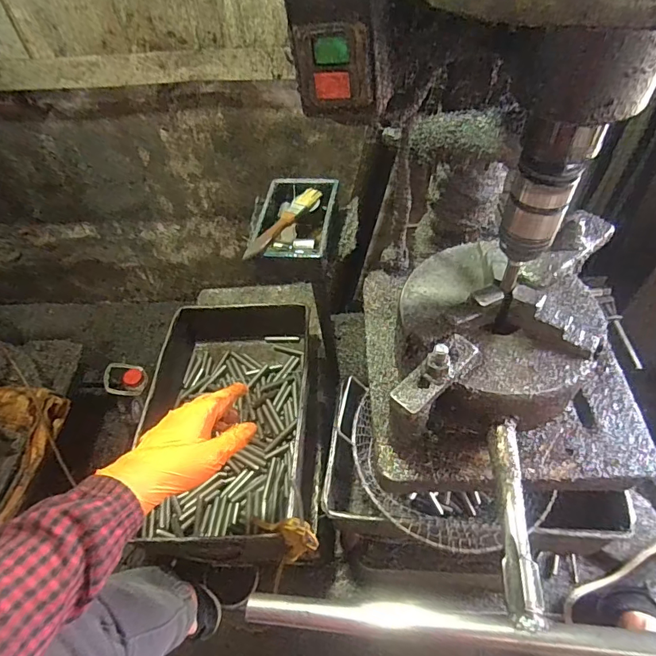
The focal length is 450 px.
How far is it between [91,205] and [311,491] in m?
1.302

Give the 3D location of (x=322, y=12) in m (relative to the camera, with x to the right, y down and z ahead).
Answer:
(-0.003, -0.190, 0.271)

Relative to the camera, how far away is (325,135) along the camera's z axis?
1.295 m

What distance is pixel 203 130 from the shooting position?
50.24 inches

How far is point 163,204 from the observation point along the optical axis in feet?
4.944

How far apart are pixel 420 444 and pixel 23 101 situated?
4.650ft

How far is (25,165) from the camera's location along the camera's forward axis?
55.17 inches

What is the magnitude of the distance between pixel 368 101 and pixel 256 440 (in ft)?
2.144

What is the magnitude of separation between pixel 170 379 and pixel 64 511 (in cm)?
57.2

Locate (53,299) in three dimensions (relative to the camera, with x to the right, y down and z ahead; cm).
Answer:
(-113.8, -11.8, 187.1)

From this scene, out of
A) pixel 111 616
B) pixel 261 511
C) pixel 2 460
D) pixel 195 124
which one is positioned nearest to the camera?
pixel 111 616

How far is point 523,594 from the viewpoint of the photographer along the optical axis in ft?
1.091

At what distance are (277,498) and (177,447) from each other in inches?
13.66

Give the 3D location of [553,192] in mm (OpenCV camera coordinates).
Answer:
(164, -98, 328)

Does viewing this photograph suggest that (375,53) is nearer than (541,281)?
Yes

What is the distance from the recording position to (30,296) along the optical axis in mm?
1873

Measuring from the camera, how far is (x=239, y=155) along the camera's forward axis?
1342 millimetres

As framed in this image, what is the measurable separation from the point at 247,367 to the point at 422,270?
1.859 feet

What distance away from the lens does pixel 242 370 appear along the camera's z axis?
0.958 m

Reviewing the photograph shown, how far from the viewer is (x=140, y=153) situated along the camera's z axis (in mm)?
1333

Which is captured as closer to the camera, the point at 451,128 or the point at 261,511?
the point at 451,128

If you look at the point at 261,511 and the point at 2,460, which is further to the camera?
the point at 2,460

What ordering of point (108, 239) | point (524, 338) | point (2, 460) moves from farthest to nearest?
1. point (108, 239)
2. point (2, 460)
3. point (524, 338)
